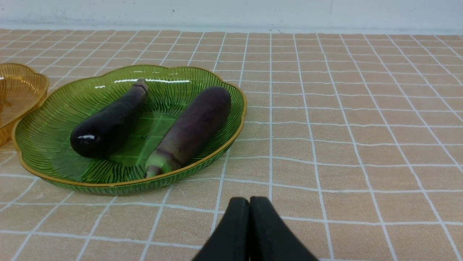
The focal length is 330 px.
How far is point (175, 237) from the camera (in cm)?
27.8
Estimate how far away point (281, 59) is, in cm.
61.0
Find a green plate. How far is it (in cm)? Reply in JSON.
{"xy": [111, 177], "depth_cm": 34.5}
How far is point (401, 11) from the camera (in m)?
0.714
